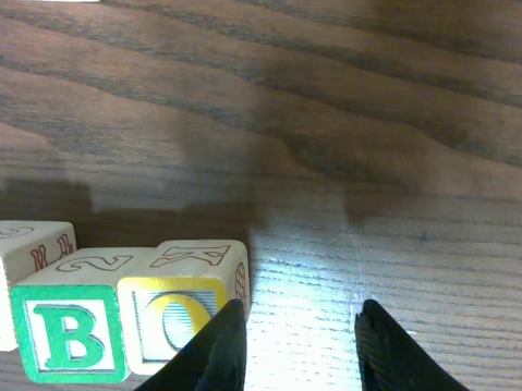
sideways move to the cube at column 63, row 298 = left 6.3 centimetres
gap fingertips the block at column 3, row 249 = 8.3 centimetres
